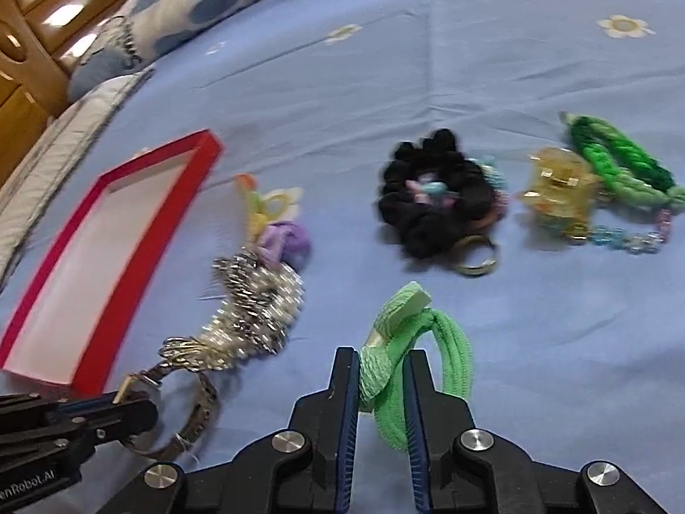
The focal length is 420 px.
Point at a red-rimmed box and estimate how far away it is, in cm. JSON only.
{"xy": [67, 327], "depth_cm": 31.0}
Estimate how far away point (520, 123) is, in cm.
25.3
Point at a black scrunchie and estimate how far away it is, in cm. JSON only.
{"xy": [429, 229], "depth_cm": 20.1}
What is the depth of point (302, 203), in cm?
28.4
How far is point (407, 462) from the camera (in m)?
0.15
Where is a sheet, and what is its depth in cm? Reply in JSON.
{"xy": [346, 82], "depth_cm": 37.8}
